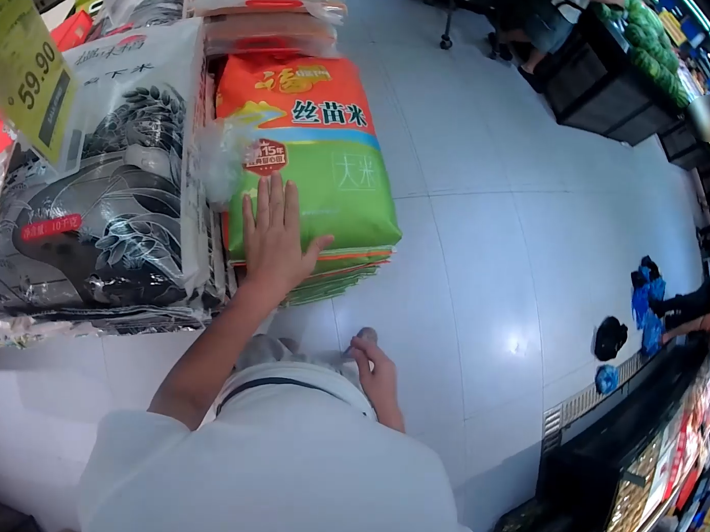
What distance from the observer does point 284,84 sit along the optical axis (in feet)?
1.584

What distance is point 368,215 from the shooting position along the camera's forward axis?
0.494 m

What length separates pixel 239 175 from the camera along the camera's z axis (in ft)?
1.370

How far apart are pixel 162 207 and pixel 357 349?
0.431 meters

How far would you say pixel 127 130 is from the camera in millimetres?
251

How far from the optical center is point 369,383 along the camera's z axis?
520mm

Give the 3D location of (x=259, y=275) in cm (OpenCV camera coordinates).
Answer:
(-12.9, 1.2, 41.4)

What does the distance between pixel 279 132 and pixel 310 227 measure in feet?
0.526

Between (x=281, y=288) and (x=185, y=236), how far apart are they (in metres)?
0.174

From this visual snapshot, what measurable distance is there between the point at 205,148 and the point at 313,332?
116.2 cm

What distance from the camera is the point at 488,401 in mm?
1629

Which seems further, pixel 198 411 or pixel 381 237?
pixel 381 237

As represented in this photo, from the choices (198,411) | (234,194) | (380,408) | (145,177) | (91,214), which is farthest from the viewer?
(380,408)

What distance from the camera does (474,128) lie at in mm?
1846

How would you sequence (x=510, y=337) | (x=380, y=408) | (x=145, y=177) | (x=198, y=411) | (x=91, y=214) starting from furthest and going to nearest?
(x=510, y=337) → (x=380, y=408) → (x=198, y=411) → (x=145, y=177) → (x=91, y=214)

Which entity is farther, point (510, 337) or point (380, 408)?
point (510, 337)

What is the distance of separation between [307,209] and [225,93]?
0.280 metres

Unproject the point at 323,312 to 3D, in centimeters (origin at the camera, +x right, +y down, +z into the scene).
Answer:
(-14.9, 22.0, 149.3)

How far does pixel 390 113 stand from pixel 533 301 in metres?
1.459

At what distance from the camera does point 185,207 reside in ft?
0.920

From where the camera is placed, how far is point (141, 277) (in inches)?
9.45

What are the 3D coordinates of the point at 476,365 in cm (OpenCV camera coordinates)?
(69.8, 54.0, 162.3)
